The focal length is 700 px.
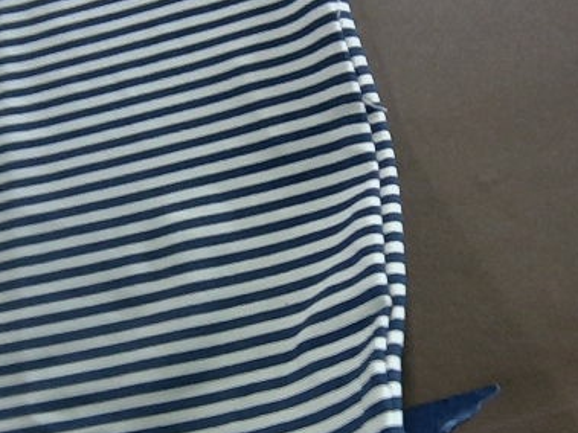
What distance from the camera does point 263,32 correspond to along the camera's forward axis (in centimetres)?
22.2

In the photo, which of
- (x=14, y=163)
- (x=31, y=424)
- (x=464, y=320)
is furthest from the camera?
(x=14, y=163)

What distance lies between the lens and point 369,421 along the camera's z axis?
18.1 cm

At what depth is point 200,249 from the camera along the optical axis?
21.1 cm

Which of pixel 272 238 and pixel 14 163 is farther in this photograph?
pixel 14 163

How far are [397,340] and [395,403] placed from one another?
1.7 centimetres

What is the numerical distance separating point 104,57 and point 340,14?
0.08m

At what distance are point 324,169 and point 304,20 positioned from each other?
0.159ft

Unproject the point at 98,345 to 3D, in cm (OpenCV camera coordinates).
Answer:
(-5.6, 3.8, 21.4)

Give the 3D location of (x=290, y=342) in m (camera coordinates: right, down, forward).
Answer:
(0.001, 0.035, 0.197)

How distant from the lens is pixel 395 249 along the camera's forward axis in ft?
0.64

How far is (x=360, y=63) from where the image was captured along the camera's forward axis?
209 millimetres

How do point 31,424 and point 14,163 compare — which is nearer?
point 31,424

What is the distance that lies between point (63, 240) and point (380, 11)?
0.12m

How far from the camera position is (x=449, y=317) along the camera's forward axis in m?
0.19

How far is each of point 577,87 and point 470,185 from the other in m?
0.04

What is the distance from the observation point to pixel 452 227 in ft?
0.65

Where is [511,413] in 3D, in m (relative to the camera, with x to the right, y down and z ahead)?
(0.058, 0.052, 0.183)

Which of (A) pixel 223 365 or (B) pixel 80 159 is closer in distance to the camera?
(A) pixel 223 365

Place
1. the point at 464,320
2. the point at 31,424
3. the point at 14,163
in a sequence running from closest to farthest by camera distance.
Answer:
the point at 464,320, the point at 31,424, the point at 14,163

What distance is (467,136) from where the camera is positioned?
0.20 metres

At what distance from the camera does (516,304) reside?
0.19 m

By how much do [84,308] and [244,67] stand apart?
88 millimetres
